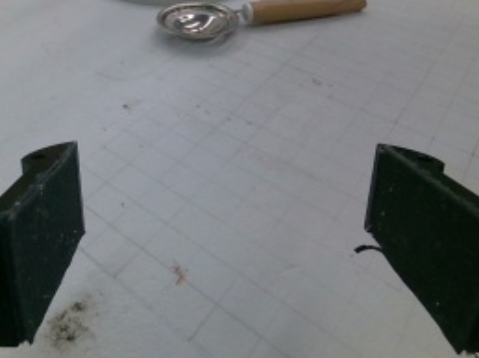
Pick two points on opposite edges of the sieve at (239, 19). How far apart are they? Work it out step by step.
Physical size ~ 17.7 cm
Edges: (158, 23), (342, 14)
Size in pixels = sqrt((342 - 158)**2 + (23 - 14)**2) = 184 px
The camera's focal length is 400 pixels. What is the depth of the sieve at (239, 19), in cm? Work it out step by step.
Depth = focal length * physical size / size in pixels = 400 * 17.7 / 184 = 38.5 cm
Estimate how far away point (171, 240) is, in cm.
20.8
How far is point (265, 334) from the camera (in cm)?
17.4
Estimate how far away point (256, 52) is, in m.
0.34
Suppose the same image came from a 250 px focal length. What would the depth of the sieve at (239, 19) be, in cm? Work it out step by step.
Depth = focal length * physical size / size in pixels = 250 * 17.7 / 184 = 24.0 cm
